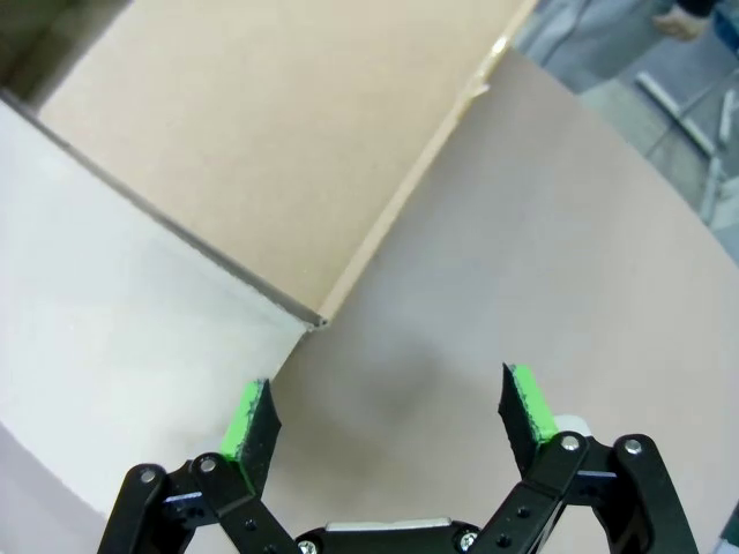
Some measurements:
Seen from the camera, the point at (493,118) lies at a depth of 27.5 cm.
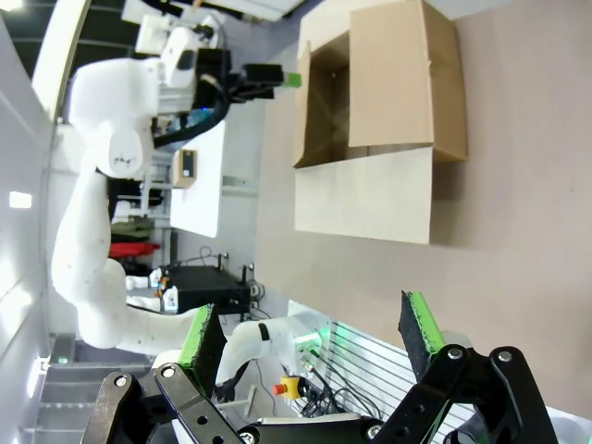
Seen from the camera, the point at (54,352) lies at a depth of 373.7 cm.
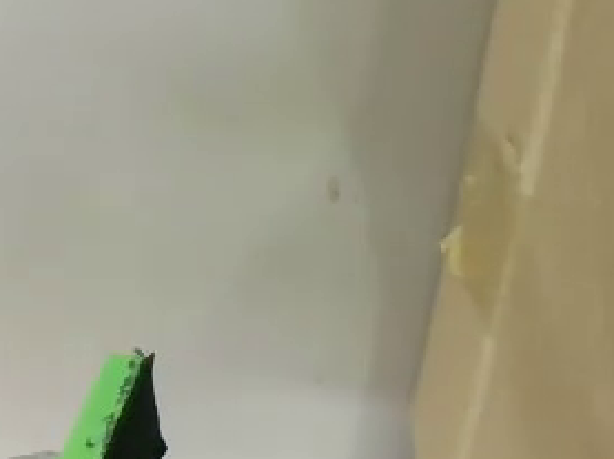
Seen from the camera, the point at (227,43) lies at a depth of 31.4 cm.
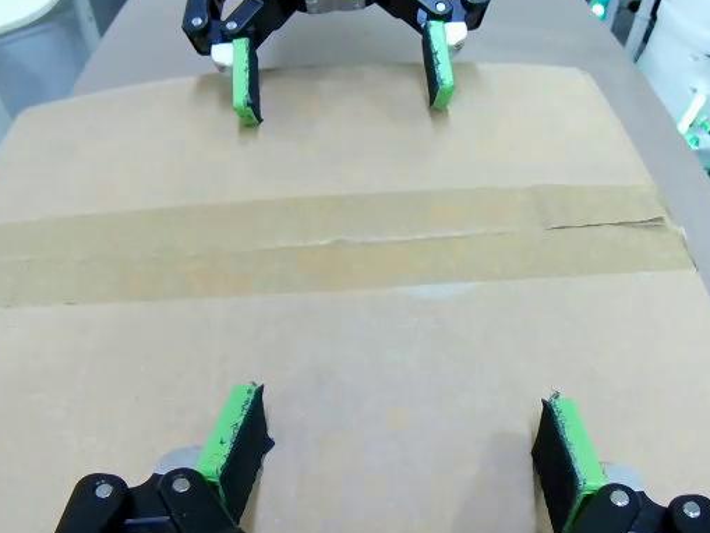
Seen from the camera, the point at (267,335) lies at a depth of 16.9 cm.
